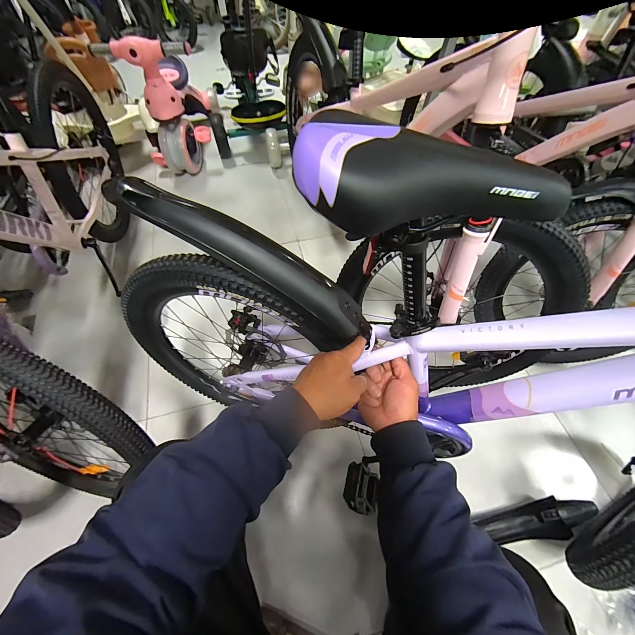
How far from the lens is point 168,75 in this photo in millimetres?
1188

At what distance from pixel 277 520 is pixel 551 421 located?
2.662 ft

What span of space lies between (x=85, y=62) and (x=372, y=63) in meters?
1.16

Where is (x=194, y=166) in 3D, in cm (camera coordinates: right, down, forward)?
(-56.2, -69.1, 128.9)

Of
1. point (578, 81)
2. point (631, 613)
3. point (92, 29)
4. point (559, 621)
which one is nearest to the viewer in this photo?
point (559, 621)

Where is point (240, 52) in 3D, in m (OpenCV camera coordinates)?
(-0.306, -1.052, 1.117)

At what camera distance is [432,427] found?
21.32 inches

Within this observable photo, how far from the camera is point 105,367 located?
3.049 ft

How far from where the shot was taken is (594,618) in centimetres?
62.7

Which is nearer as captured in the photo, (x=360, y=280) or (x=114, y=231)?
(x=360, y=280)

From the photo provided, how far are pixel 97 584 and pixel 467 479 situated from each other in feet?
2.73

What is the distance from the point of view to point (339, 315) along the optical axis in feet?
1.34

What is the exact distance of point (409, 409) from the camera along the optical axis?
0.41 metres

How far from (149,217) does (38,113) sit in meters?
0.70

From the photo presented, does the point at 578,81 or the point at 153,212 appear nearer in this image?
the point at 153,212

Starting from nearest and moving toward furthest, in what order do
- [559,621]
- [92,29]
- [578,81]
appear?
[559,621]
[578,81]
[92,29]

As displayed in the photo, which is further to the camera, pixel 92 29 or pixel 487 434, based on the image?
pixel 92 29

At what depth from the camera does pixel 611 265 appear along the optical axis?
64.9 cm

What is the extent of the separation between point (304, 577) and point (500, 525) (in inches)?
19.43

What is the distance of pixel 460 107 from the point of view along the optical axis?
0.48 meters

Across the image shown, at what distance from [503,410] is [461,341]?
0.565 ft

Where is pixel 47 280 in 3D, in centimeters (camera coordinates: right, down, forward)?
(-103.0, -13.9, 107.3)

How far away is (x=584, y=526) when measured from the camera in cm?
66.6
